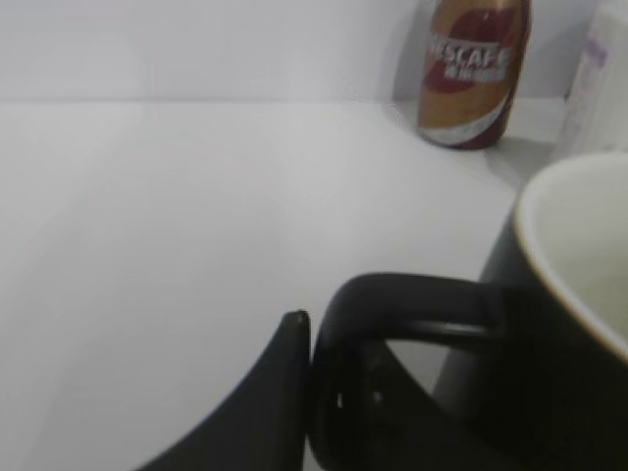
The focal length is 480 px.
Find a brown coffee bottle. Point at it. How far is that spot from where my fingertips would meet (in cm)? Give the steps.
Where the fingertips would meet: at (325, 361), depth ≈ 12.0 cm
Brown coffee bottle: at (472, 71), depth ≈ 26.8 cm
Ahead = object depth − fingertip depth = 26.8 − 12.0 = 14.8 cm
Right of the fingertips ≈ 8.5 cm
Down from the fingertips ≈ -11.7 cm
Distance = √(ahead² + right² + down²) = √(14.8² + 8.5² + (-11.7)²) = 20.7 cm
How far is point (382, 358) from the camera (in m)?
0.093
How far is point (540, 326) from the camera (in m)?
0.068
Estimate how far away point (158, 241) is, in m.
0.218
